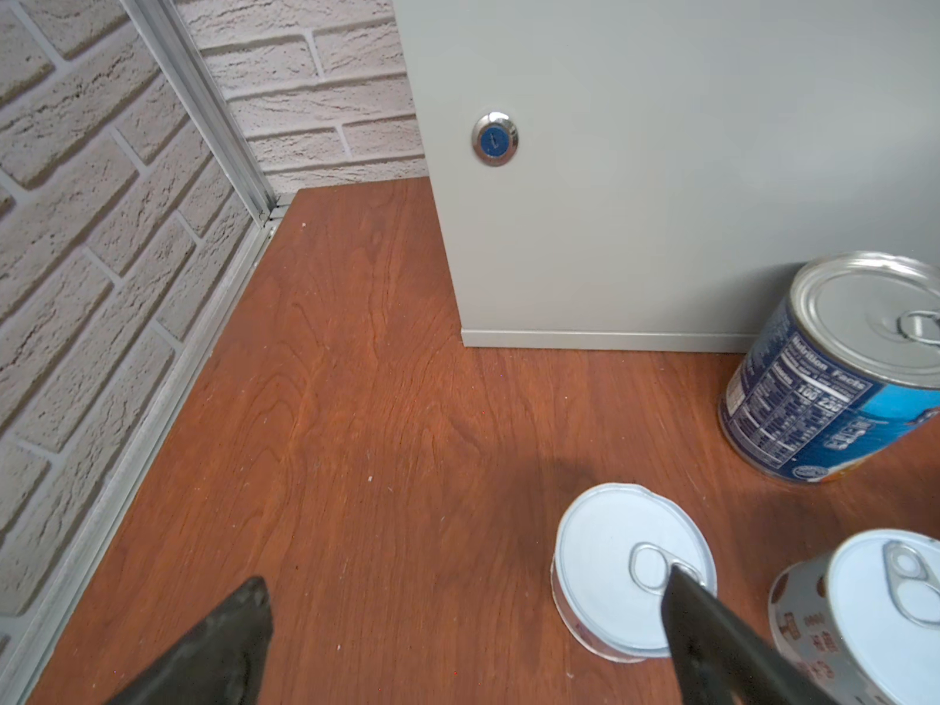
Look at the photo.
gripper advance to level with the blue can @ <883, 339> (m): 0.116
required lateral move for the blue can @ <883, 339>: right
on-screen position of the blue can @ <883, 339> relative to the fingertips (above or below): above
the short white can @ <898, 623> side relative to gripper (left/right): right
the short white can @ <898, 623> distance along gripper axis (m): 0.043
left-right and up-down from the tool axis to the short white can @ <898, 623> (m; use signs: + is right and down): (0.188, 0.081)
